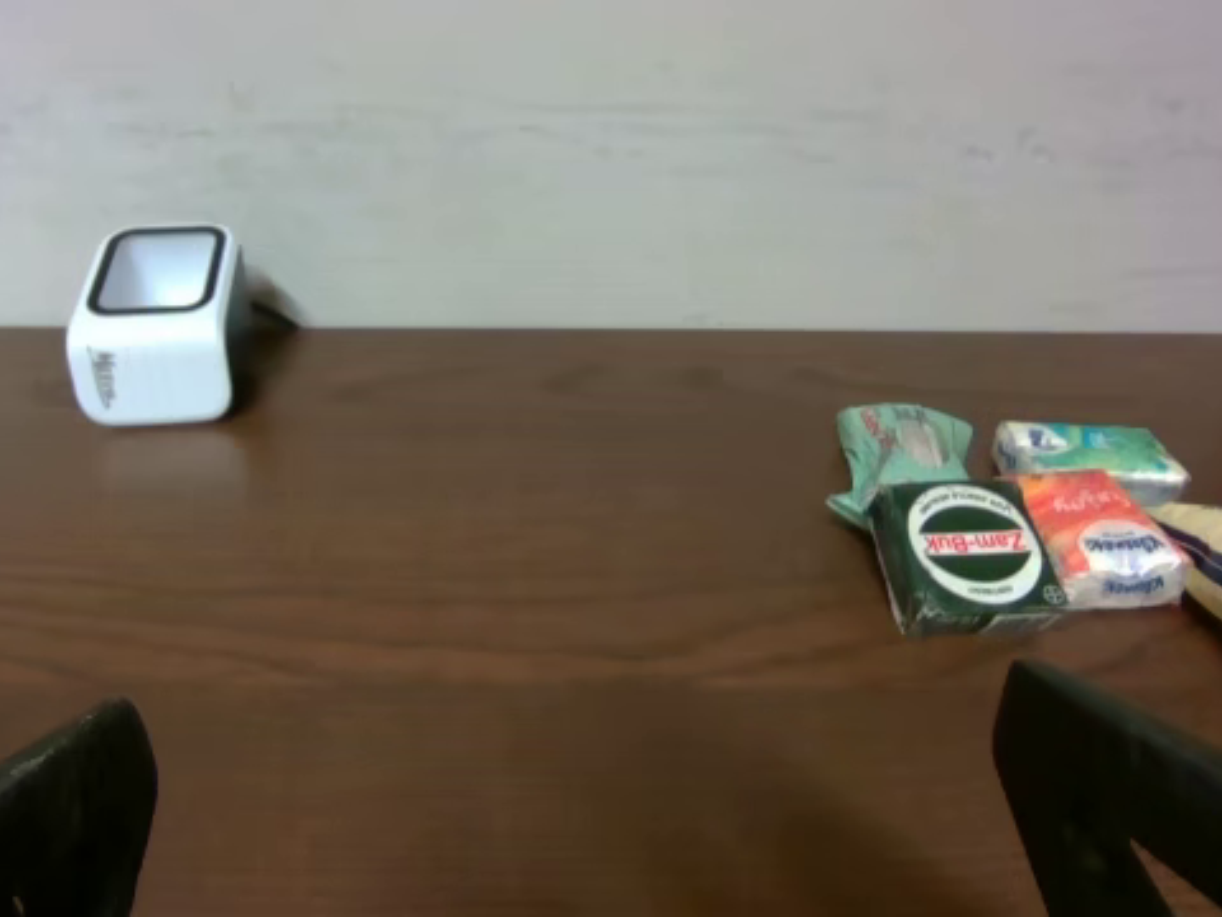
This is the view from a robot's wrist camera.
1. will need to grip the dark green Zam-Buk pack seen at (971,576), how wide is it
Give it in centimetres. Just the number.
6.3
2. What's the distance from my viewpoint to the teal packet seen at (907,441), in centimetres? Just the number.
41.6
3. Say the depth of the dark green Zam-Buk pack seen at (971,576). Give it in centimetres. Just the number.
33.5
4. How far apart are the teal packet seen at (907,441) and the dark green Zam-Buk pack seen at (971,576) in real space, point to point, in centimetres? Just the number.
9.9
